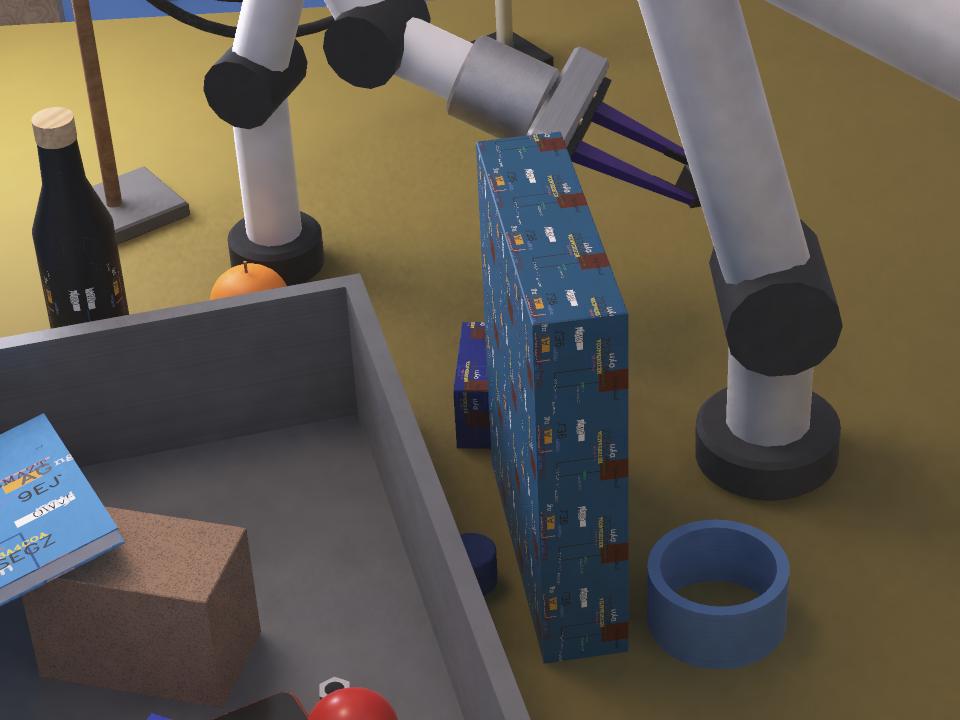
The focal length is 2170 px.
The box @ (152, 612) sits 4.5 feet from the camera.
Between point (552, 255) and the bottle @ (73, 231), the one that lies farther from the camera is the bottle @ (73, 231).
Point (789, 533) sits 5.0 feet from the camera.
